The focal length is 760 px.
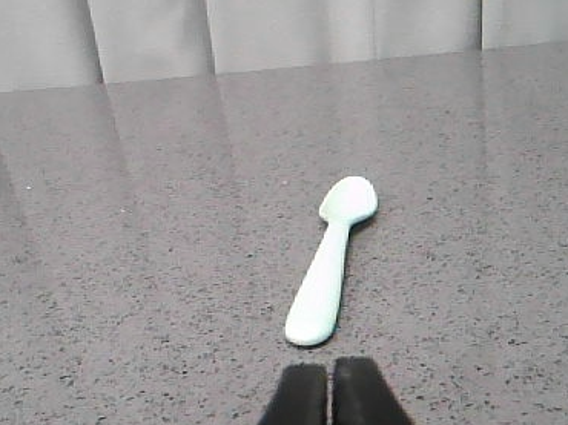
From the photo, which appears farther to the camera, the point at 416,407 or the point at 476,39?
the point at 476,39

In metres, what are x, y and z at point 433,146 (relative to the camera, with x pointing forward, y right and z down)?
(0.530, 0.104, -0.046)

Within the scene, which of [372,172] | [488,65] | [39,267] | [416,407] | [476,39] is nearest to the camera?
[416,407]

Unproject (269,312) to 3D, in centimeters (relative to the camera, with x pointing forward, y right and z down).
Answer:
(35.8, -0.7, 4.7)

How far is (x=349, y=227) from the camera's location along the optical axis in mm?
409

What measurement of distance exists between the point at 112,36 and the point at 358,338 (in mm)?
567

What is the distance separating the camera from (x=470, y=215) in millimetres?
423

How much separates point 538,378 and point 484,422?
0.033 meters

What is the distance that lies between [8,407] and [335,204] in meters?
0.198

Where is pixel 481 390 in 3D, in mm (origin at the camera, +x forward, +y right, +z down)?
(285, 74, 67)

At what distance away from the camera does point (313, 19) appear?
783 mm

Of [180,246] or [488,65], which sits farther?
[488,65]

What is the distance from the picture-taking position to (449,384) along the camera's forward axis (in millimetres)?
292

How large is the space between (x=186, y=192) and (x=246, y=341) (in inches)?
7.54

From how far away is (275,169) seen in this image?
1.736ft

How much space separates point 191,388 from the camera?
1.022 ft

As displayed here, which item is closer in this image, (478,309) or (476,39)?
(478,309)

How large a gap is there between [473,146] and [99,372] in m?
0.303

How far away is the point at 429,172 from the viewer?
489 millimetres

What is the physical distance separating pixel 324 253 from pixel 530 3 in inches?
19.12

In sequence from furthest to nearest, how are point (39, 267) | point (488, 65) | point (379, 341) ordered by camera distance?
point (488, 65), point (39, 267), point (379, 341)

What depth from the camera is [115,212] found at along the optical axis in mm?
493

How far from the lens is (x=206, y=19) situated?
2.588 feet
